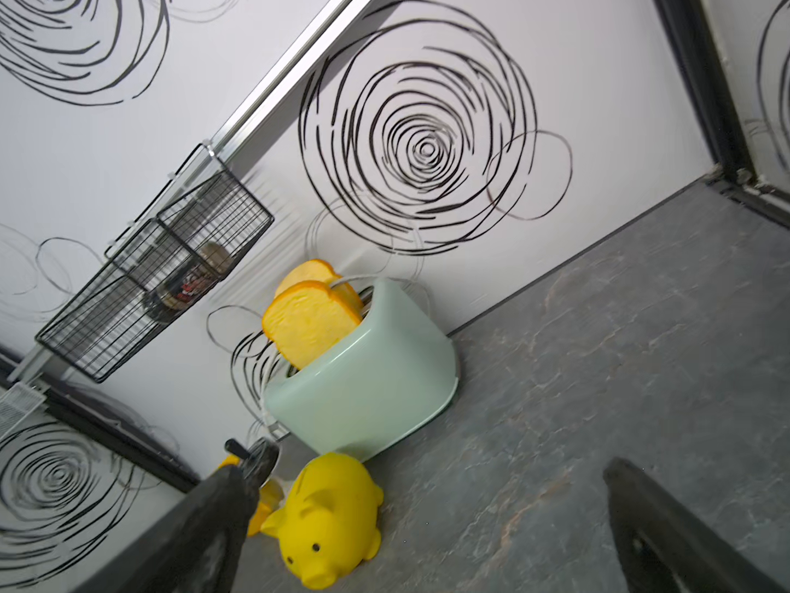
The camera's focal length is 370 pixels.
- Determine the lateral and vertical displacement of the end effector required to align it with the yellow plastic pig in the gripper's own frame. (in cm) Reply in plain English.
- Before approaching the yellow plastic pig, the arm must first move 10.1 cm left and 28.9 cm down.
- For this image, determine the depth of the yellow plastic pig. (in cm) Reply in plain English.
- The depth of the yellow plastic pig is 36.7 cm.
